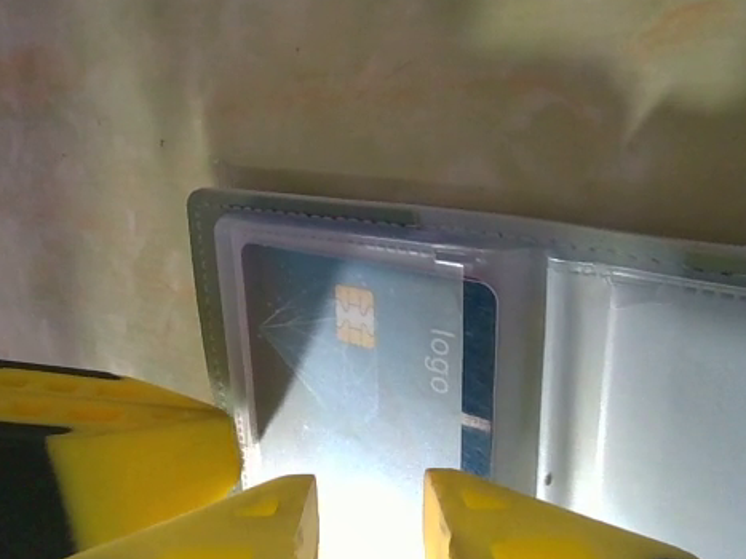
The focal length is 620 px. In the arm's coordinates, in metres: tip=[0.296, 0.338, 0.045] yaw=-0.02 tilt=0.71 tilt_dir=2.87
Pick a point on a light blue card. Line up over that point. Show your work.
Light blue card: at (355, 369)
Going straight down, the gripper lands at: (444, 442)
Gap right in the image ≈ -0.019 m
Gap up in the image ≈ 0.009 m
Image right, in the arm's axes = (cos(yaw), sin(yaw)) = (cos(-0.02), sin(-0.02)) = (1.000, -0.020)
Image up, in the arm's axes = (-sin(yaw), cos(yaw)) = (0.020, 1.000)
Move = gap right * image right + gap up * image up = -0.019 * (1.000, -0.020) + 0.009 * (0.020, 1.000) = (-0.019, 0.009) m
Goal = tip + move = (0.296, 0.338) + (-0.019, 0.009) = (0.277, 0.347) m
Length of the move = sqrt((-0.019)^2 + 0.009^2) = 0.021 m
Already lined up (within 0.02 m)? 0.021 >= 0.02, so no
